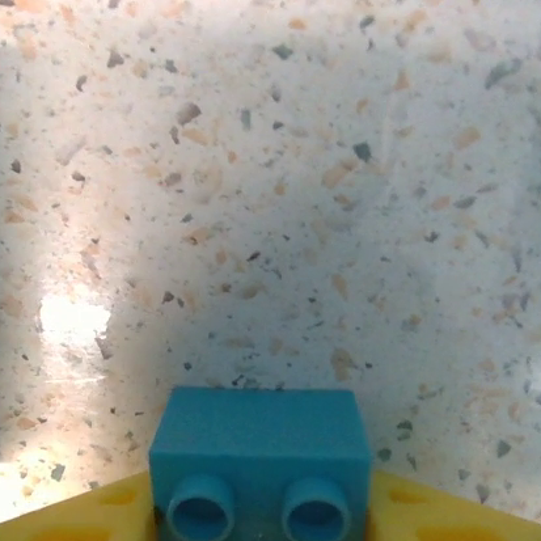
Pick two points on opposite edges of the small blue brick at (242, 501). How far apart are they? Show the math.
Actual span ≈ 3.1 cm
Opposite edges: (155, 501), (367, 501)
Span in pixels = 367 - 155 = 212 px
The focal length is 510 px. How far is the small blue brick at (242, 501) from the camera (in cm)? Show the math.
Depth = focal length * actual span / span in pixels = 510 * 3.1 / 212 = 7.5 cm
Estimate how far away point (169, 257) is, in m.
0.08
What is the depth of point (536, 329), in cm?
8.3
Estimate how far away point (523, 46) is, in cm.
6.9
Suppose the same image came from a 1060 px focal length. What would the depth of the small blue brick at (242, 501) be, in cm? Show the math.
Depth = focal length * actual span / span in pixels = 1060 * 3.1 / 212 = 15.5 cm
